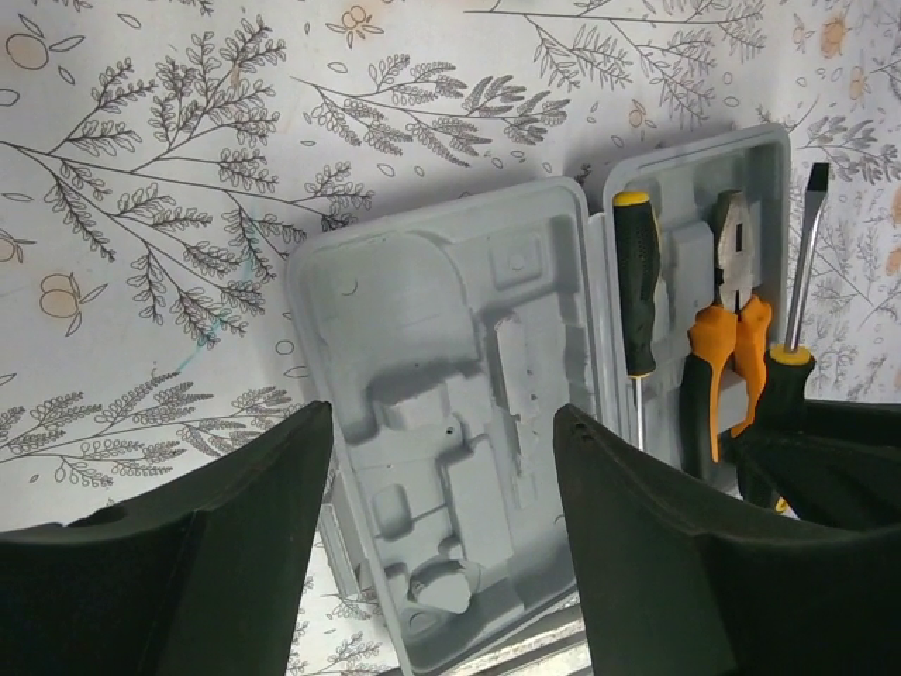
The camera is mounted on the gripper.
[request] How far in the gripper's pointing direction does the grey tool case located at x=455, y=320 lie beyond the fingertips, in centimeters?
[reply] 6.9
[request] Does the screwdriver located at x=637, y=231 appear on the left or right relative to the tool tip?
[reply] right
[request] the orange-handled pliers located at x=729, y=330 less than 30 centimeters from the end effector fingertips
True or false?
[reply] True.
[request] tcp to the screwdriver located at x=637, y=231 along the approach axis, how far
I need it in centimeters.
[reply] 9.8
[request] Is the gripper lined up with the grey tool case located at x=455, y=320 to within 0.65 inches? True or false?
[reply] False.
